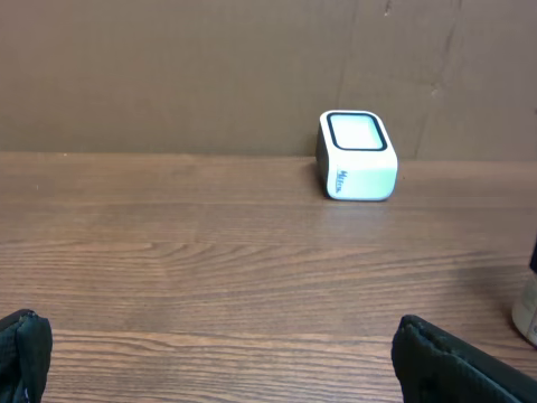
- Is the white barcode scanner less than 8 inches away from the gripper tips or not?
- no
